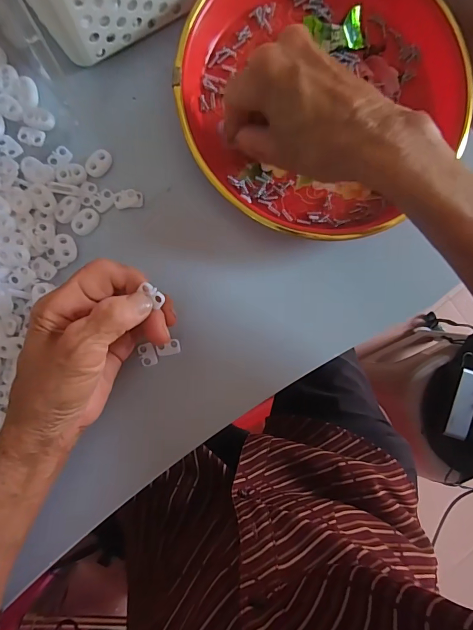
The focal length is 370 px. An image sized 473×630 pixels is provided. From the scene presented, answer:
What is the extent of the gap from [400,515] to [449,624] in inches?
8.77

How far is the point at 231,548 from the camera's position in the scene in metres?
0.31

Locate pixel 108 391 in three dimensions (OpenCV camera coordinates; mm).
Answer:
(-90, 57, 267)

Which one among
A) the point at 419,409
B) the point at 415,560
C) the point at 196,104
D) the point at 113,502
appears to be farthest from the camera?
the point at 419,409

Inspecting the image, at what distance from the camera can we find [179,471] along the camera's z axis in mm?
442

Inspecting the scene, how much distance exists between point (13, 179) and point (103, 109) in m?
0.09

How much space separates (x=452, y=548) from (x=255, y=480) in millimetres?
492

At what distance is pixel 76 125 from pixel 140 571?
42.6 cm

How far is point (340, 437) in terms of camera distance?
44.2 cm

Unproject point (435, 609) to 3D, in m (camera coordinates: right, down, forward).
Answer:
(0.114, 0.170, 0.186)

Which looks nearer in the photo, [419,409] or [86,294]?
[86,294]

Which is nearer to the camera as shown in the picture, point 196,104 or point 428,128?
point 428,128

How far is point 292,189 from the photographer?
0.31 m

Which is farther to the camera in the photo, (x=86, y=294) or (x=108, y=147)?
(x=108, y=147)

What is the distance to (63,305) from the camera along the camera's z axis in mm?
237

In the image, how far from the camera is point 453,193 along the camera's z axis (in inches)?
7.84

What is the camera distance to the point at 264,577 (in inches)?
10.57

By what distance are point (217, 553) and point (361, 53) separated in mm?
443

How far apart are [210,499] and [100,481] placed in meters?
0.16

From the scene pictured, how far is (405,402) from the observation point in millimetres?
720

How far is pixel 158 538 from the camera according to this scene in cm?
39.1

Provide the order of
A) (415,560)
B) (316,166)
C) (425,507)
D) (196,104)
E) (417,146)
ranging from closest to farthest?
(417,146), (316,166), (196,104), (415,560), (425,507)

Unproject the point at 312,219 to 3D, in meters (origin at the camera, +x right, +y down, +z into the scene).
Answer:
(0.063, -0.074, 0.306)
